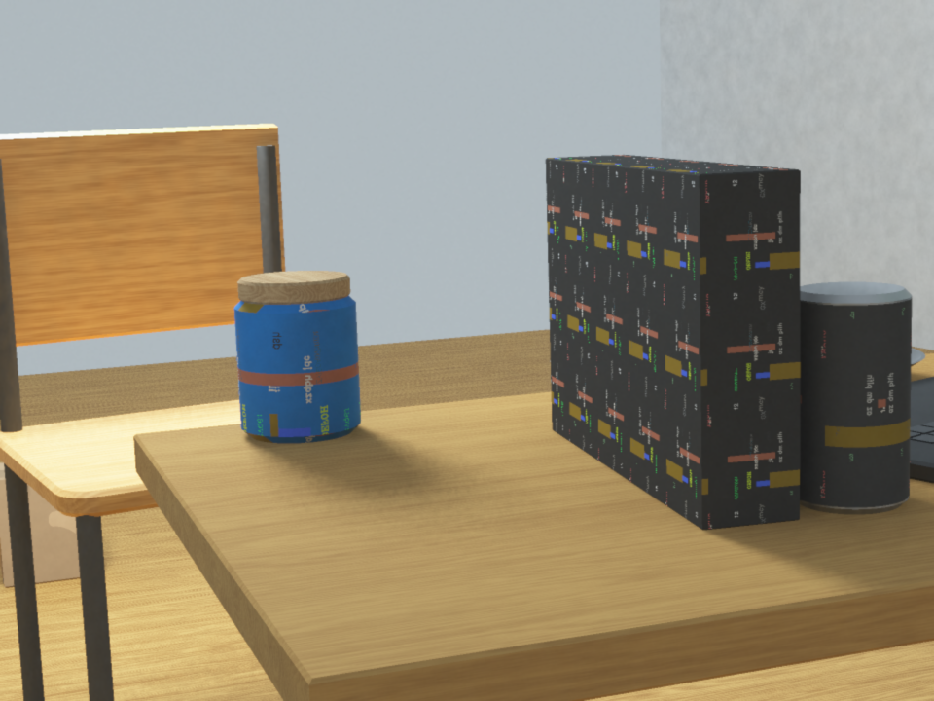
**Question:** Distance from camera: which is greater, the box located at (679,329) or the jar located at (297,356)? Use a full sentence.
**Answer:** Comparing the jar located at (297,356) and the box located at (679,329), the more distant object is the jar.

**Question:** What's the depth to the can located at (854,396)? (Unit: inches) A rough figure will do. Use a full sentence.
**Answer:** The distance from the camera to the can located at (854,396) is 33 in.

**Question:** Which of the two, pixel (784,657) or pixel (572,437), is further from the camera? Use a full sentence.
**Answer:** Looking at pixel (784,657) and pixel (572,437), the one further back is pixel (572,437).

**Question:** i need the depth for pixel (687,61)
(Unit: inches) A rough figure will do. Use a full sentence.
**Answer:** The z-distance from the camera to pixel (687,61) is 243 in.

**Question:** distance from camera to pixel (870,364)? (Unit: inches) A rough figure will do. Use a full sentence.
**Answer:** From the viewpoint of this photo, pixel (870,364) is 33 in away.

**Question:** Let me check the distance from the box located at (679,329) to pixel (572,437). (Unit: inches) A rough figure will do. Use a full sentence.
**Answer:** The actual distance between the box located at (679,329) and pixel (572,437) is close to 9 in.

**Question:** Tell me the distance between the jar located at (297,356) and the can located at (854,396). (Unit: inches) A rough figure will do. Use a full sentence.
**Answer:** The real-world distance between the jar located at (297,356) and the can located at (854,396) is approximately 16 in.

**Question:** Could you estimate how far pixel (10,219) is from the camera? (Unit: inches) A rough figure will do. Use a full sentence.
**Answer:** In camera coordinates, pixel (10,219) has a depth of 81 in.

